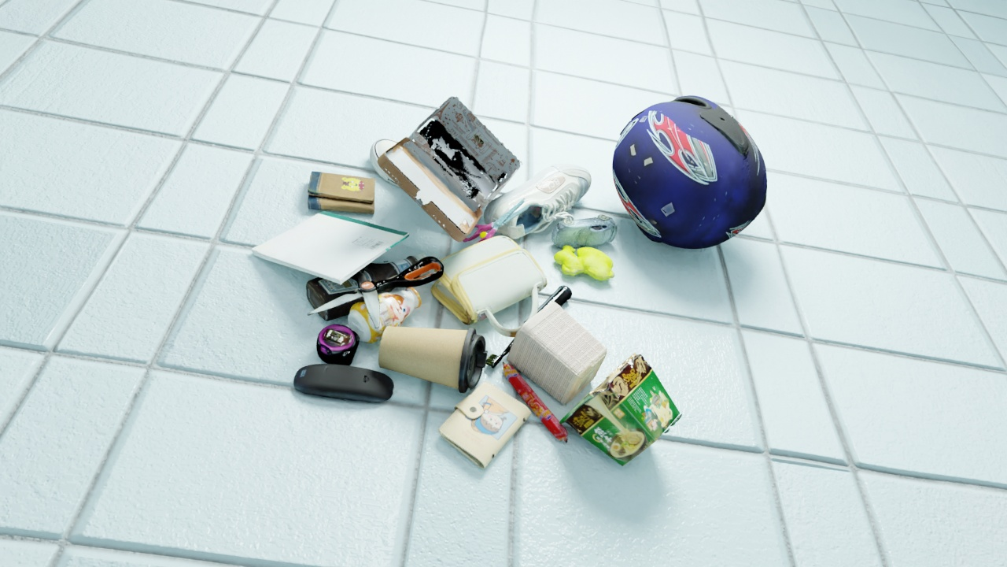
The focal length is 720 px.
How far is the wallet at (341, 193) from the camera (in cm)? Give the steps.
Edges: (308, 190), (374, 196)
Real span across the line of sight ≈ 11.6 cm
Span in the image = √((374 − 308)² + (196 − 190)²) = 66 px
Depth = focal length × real span / span in the image = 720 × 11.6 / 66 = 126.5 cm
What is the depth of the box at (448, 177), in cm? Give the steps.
Edges: (387, 149), (472, 233)
Real span across the line of sight ≈ 19.6 cm
Span in the image = √((472 − 387)² + (233 − 149)²) = 120 px
Depth = focal length × real span / span in the image = 720 × 19.6 / 120 = 117.6 cm
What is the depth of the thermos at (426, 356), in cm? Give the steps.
Edges: (378, 357), (486, 359)
Real span across the line of sight ≈ 15.1 cm
Span in the image = √((486 − 378)² + (359 − 357)²) = 108 px
Depth = focal length × real span / span in the image = 720 × 15.1 / 108 = 100.7 cm
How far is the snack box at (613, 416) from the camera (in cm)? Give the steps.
Edges: (583, 438), (655, 373)
Real span across the line of sight ≈ 13.2 cm
Span in the image = √((655 − 583)² + (438 − 373)²) = 97 px
Depth = focal length × real span / span in the image = 720 × 13.2 / 97 = 98.0 cm
